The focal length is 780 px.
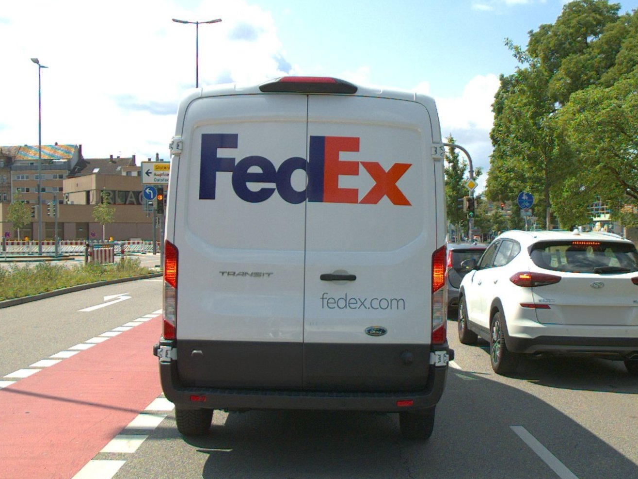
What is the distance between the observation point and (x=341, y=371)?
5077 mm

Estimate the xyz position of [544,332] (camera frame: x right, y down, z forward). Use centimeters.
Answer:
(246, 97, 851)

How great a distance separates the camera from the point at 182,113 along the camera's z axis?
533 centimetres

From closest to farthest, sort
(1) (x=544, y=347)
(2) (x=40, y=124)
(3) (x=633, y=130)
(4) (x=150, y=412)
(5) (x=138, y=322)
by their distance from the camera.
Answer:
(4) (x=150, y=412) < (1) (x=544, y=347) < (5) (x=138, y=322) < (3) (x=633, y=130) < (2) (x=40, y=124)

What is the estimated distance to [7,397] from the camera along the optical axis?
7.53 metres

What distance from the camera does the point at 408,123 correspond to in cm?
529

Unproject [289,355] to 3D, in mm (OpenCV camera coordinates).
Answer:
(-193, 724, 5121)

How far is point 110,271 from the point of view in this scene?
26597mm

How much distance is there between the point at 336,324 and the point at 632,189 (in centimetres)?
2936

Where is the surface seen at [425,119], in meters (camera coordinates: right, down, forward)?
(0.72, -0.77, 5.24)

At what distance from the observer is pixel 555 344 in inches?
333

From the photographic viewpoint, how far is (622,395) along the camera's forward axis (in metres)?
7.90

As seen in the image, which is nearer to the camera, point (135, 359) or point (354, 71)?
point (354, 71)

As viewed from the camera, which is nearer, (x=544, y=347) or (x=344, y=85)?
(x=344, y=85)

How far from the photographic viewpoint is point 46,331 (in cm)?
1252

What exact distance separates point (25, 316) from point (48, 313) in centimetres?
67

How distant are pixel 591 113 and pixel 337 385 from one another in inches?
1092

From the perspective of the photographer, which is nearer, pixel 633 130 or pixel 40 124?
pixel 633 130

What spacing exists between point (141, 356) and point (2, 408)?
315 cm

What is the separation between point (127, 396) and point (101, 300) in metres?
11.3

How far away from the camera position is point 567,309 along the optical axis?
27.9 feet

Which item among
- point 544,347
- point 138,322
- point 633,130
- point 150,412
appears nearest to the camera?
point 150,412

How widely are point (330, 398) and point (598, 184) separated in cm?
3137
